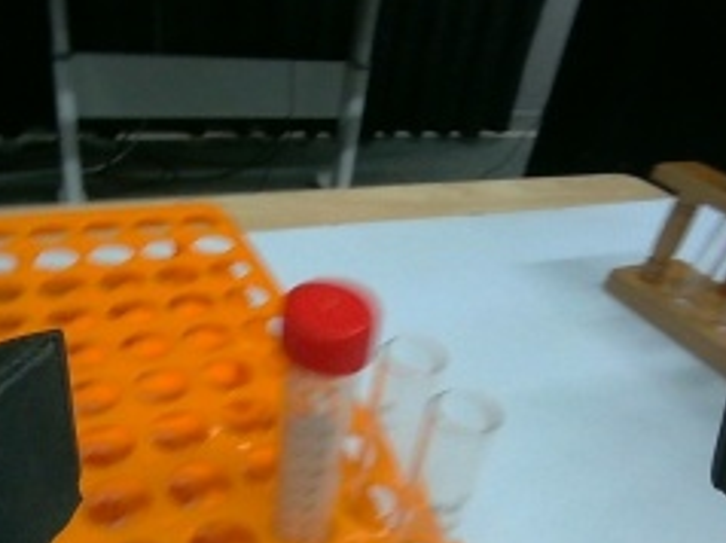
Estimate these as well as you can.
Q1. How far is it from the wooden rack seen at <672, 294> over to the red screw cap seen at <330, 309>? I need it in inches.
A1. Around 13.2 inches.

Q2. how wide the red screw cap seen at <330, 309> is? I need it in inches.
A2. Around 0.7 inches.

